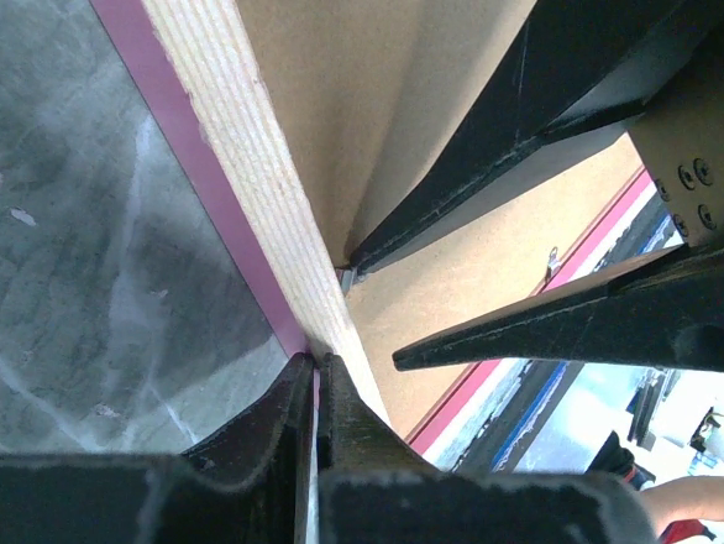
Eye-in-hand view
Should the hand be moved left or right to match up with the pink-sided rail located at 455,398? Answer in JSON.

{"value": "right"}

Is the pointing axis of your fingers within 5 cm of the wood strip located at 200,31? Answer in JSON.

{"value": false}

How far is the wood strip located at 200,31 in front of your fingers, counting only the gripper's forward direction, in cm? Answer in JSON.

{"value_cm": 0.6}

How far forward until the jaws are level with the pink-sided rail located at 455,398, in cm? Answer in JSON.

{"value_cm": 4.3}

